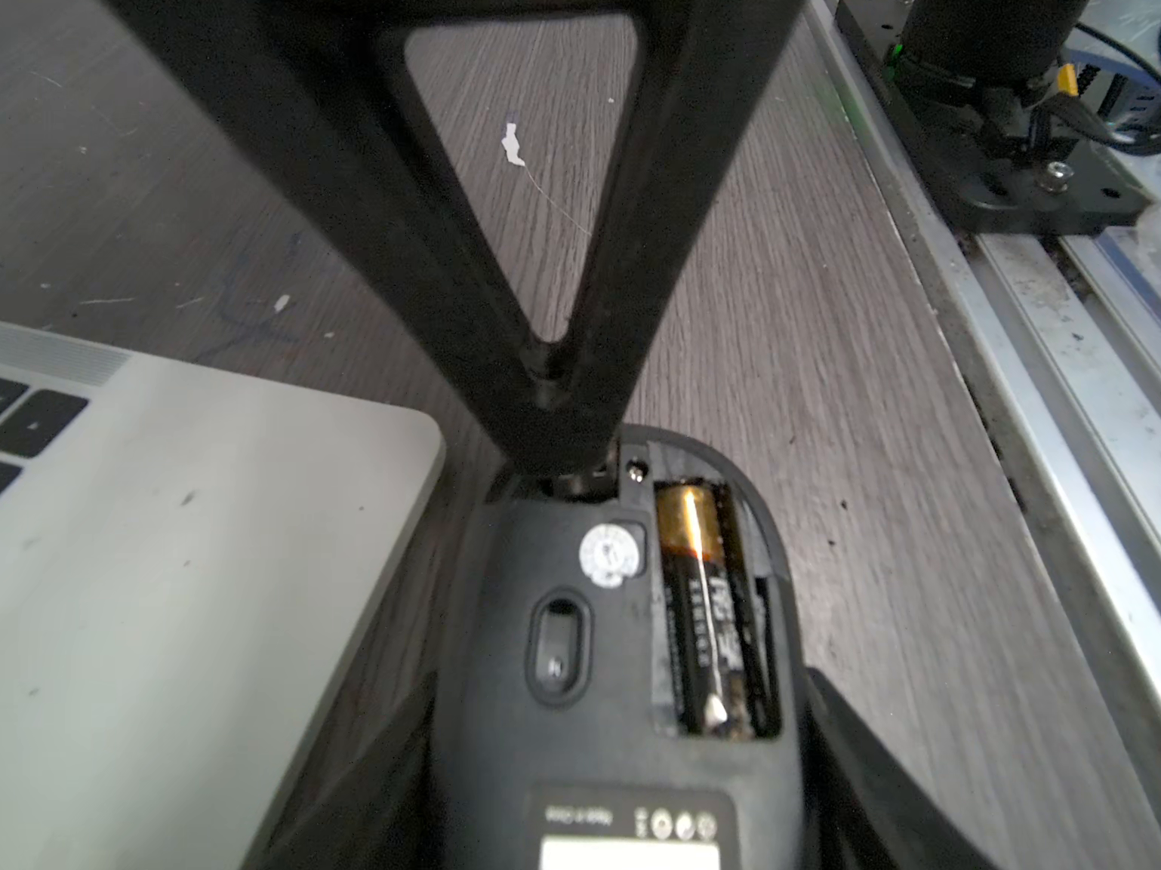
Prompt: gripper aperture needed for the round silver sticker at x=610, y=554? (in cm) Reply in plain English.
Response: From the image, the width of the round silver sticker at x=610, y=554 is estimated at 1.1 centimeters.

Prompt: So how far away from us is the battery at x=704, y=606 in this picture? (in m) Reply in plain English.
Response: The range from the camera to the battery at x=704, y=606 is 0.080 meters.

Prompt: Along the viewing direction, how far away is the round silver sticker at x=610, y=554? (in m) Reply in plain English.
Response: The range from the camera to the round silver sticker at x=610, y=554 is 0.083 meters.

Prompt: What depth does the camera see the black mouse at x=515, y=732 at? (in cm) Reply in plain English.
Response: In this image, the depth of the black mouse at x=515, y=732 is roughly 7.0 centimeters.

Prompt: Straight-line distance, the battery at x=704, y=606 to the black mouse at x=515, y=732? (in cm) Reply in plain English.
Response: The direct distance between the battery at x=704, y=606 and the black mouse at x=515, y=732 works out to 3.2 centimeters.

